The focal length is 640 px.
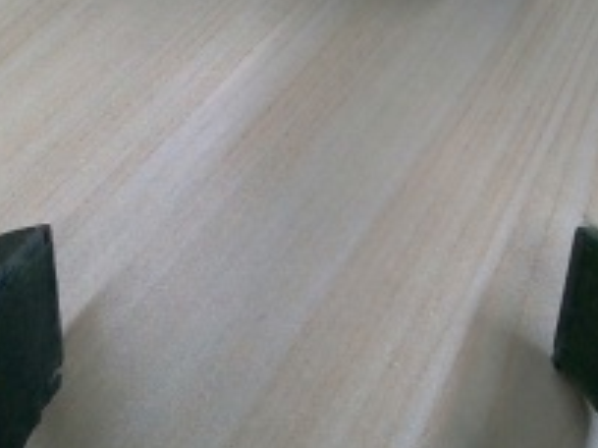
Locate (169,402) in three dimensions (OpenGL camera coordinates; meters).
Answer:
(-0.021, -0.028, -0.099)

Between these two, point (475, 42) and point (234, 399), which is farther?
point (475, 42)

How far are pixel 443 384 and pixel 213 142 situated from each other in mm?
60

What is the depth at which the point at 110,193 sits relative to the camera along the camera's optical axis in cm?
11.6

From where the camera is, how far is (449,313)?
11.0 centimetres

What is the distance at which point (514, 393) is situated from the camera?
104 mm

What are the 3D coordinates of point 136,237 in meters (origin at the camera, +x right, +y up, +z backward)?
(-0.029, -0.002, -0.112)

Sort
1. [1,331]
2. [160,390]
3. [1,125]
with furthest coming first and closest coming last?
[1,125] → [160,390] → [1,331]

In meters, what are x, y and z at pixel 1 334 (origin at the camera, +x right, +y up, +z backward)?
(-0.034, -0.013, -0.070)

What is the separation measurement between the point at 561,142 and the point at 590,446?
0.187 feet

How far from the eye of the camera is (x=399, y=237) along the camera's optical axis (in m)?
0.116

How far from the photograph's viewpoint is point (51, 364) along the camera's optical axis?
0.087 metres

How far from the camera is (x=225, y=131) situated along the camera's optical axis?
12.4 cm

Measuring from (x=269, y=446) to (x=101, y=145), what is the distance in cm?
6.4

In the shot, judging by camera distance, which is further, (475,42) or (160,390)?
(475,42)

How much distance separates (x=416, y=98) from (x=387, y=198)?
25 millimetres

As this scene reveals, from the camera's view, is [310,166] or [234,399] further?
[310,166]

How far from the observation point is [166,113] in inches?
4.93

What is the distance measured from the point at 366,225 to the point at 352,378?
28mm

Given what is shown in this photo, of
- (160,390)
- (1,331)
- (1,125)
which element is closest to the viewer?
(1,331)

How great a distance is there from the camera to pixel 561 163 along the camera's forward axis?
0.126 metres

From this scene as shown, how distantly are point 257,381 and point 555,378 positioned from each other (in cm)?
4.8

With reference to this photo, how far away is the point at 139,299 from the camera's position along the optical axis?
0.107 meters
